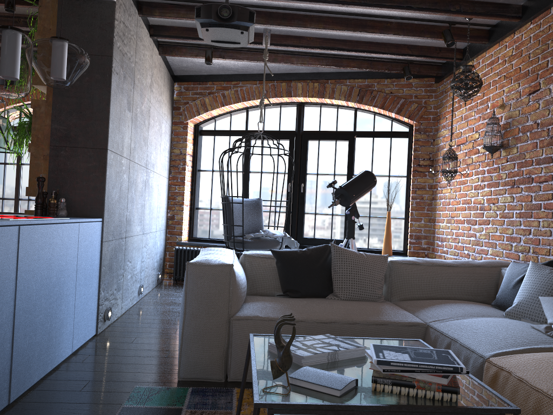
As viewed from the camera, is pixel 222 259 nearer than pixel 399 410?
No

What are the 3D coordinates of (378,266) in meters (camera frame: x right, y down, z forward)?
(0.70, 0.38, 3.27)

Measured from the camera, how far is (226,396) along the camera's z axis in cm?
239

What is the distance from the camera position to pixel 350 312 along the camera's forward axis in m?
2.78

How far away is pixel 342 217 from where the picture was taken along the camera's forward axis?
1712 inches

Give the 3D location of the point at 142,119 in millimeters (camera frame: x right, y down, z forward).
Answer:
(-1270, -860, 4532)

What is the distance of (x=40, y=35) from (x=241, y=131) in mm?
3178

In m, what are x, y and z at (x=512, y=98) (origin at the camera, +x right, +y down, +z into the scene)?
(1.98, -0.94, 4.02)

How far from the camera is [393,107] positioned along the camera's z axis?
5.71m

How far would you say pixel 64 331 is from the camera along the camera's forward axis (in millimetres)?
2799

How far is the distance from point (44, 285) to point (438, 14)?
3.47 m

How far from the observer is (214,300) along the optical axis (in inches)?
102

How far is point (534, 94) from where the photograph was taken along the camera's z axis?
3.72m

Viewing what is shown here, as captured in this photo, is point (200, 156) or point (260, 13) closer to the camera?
point (260, 13)

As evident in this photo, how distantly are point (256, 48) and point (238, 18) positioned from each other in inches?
80.5

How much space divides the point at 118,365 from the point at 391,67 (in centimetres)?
421

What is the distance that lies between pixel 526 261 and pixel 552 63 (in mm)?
1489

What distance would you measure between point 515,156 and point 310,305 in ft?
7.47

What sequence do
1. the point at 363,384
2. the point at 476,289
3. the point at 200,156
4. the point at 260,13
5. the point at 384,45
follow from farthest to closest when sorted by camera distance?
the point at 200,156 > the point at 384,45 > the point at 260,13 > the point at 476,289 > the point at 363,384

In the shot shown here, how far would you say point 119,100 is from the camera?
3698 mm

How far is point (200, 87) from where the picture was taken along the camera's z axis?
20.8ft

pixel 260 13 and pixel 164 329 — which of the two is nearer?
pixel 164 329

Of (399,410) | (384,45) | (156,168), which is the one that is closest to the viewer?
(399,410)
